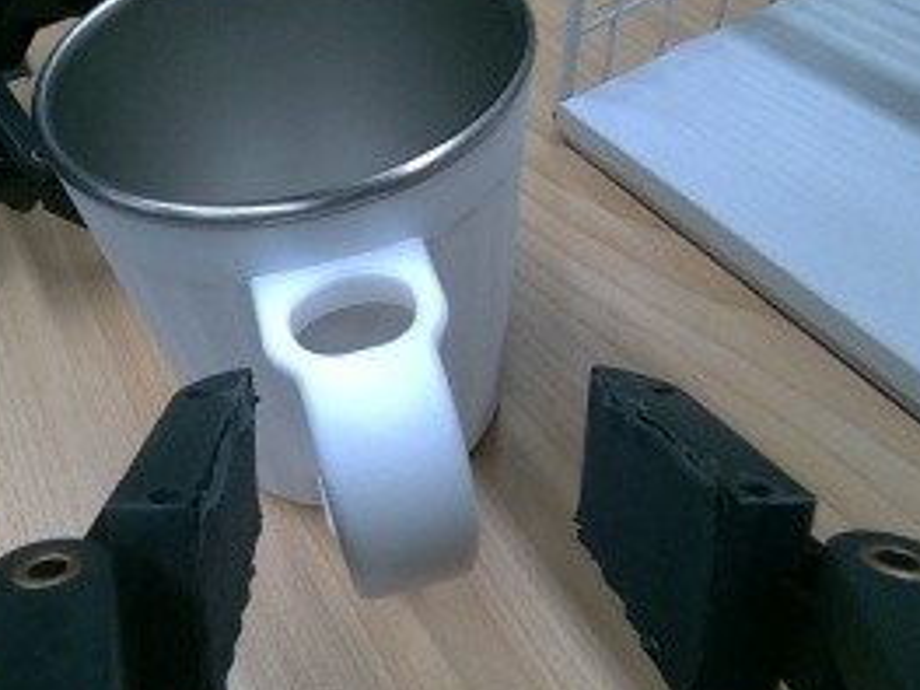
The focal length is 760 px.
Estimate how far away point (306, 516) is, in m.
0.189
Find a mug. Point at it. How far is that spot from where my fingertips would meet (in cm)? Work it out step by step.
Where the fingertips would meet: at (415, 415), depth: about 11.2 cm
Mug: at (281, 96), depth: about 16.7 cm
Forward = object depth - fingertip depth = 16.7 - 11.2 = 5.5 cm
Right of the fingertips: about -2.5 cm
Down from the fingertips: about -6.7 cm
Total distance = sqrt(forward^2 + right^2 + down^2) = sqrt(5.5^2 + (-2.5)^2 + (-6.7)^2) = 9.0 cm
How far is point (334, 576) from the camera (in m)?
0.179
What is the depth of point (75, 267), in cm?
25.3
